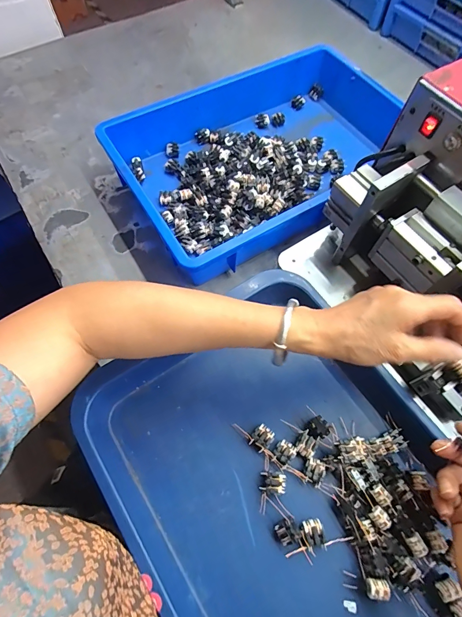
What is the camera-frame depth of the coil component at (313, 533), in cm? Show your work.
Edges: (312, 518), (312, 548)
True size across the line of sight ≈ 2.7 cm
Size in pixels = 548 - 518 = 30 px
Focal length ≈ 340 px
Distance from the camera = focal length · true size / size in pixels = 340 · 2.7 / 30 = 30.6 cm
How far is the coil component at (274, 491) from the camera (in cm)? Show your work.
Edges: (280, 471), (283, 518)
True size across the line of sight ≈ 4.5 cm
Size in pixels = √((283 - 280)² + (518 - 471)²) = 47 px
Distance from the camera = focal length · true size / size in pixels = 340 · 4.5 / 47 = 32.6 cm
